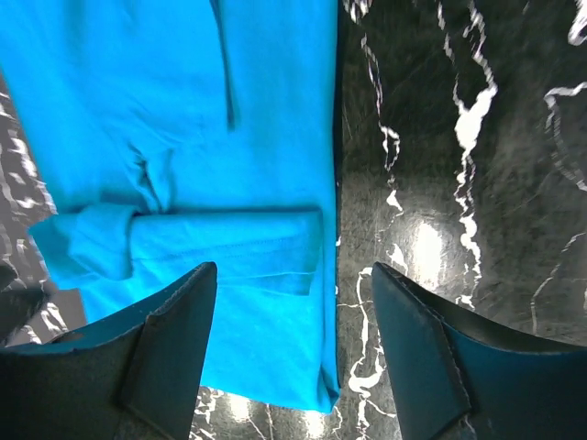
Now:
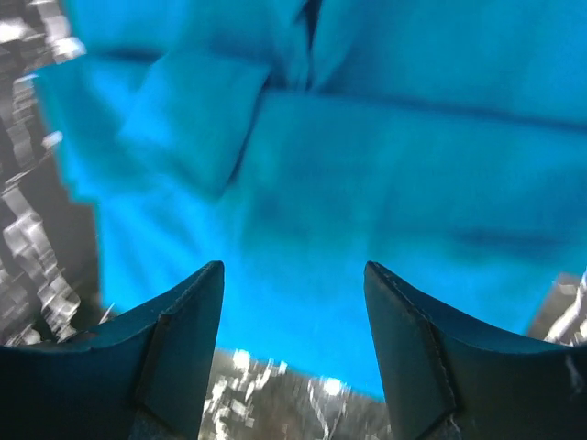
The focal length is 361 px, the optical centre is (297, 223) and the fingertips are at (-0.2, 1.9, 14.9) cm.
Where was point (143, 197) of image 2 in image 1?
[97, 281]
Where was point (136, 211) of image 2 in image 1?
[97, 290]
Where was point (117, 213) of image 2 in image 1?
[89, 292]
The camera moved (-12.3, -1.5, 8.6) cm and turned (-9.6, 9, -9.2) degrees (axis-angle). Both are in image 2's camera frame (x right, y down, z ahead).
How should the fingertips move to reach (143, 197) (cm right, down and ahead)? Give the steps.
In image 1: (97, 281)
Lens distortion: small
With the camera's turn undone = (97, 281) rotated by (9.6, -9, 9.2) degrees = (14, 182)
Shift in x = 14 - 143 = -129 px
Pixels from centre = 14 - 297 = -283 px
Depth = (focal length * move right - pixels from centre * move ahead) / shift = (361 * (-12.3) - (-283) * 8.6) / (-129) = (-4440.3 - (-2433.8)) / (-129) = -2006.5 / (-129) = 15.6 cm
Right of the camera = (x - centre x) * depth / focal length = (143 - 297) * 15.6 / 361 = -6.7 cm
Down from the camera = (y - centre y) * depth / focal length = (197 - 223) * 15.6 / 361 = -1.1 cm
From the fingertips = (right, down, depth) - fingertips = (-6.7, -1.1, 15.6) - (-0.2, 1.9, 14.9) = (-6.5, -3.0, 0.7) cm
Between the fingers? no
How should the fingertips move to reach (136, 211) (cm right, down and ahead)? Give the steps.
In image 1: (97, 290)
Lens distortion: small
With the camera's turn undone = (97, 290) rotated by (9.6, -9, 9.2) degrees = (14, 192)
Shift in x = 14 - 136 = -122 px
Pixels from centre = 14 - 297 = -283 px
Depth = (focal length * move right - pixels from centre * move ahead) / shift = (361 * (-12.3) - (-283) * 8.6) / (-122) = (-4440.3 - (-2433.8)) / (-122) = -2006.5 / (-122) = 16.4 cm
Right of the camera = (x - centre x) * depth / focal length = (136 - 297) * 16.4 / 361 = -7.3 cm
Down from the camera = (y - centre y) * depth / focal length = (211 - 223) * 16.4 / 361 = -0.5 cm
From the fingertips = (right, down, depth) - fingertips = (-7.3, -0.5, 16.4) - (-0.2, 1.9, 14.9) = (-7.1, -2.4, 1.5) cm
Between the fingers? no
